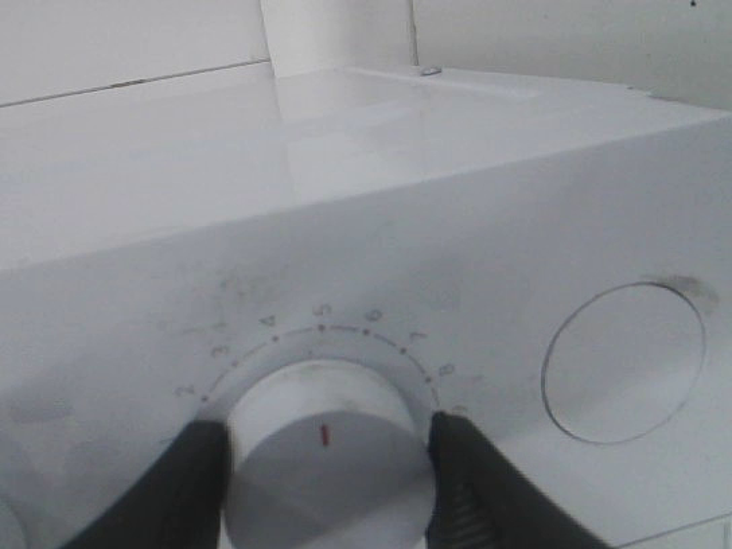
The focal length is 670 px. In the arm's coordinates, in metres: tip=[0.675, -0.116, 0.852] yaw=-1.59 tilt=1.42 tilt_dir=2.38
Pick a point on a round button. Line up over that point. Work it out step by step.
Round button: at (622, 365)
Where the gripper would land: (323, 471)
Gap right in the image ≈ -0.008 m, after correcting for the viewing angle (in raw pixels, the point is right of the landing spot)
Gap up in the image ≈ -0.006 m, after correcting for the viewing angle (in raw pixels, the point is above the landing spot)
Image right, in the arm's axes = (cos(yaw), sin(yaw)) = (cos(-1.59), sin(-1.59)) = (-0.019, -1.000)
Image up, in the arm's axes = (-sin(yaw), cos(yaw)) = (1.000, -0.019)
Move = gap right × image right + gap up × image up = -0.008 × (-0.019, -1.000) + (-0.006) × (1.000, -0.019) = (-0.006, 0.008) m
New position = tip + move = (0.675, -0.116) + (-0.006, 0.008) = (0.669, -0.108) m
Length of the move = √((-0.006)² + 0.008²) = 0.010 m
Lined up already (within 0.02 m)? 0.010 < 0.02, so yes
